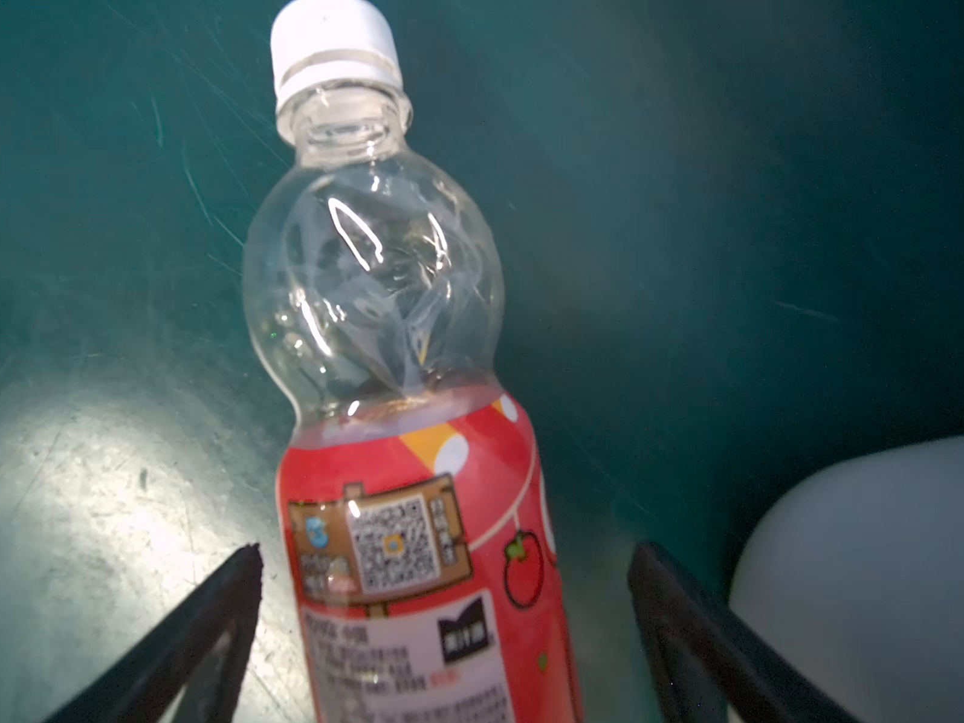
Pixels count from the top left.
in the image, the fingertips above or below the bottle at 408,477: below
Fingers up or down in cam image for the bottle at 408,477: up
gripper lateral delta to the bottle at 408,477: left by 0.5 cm
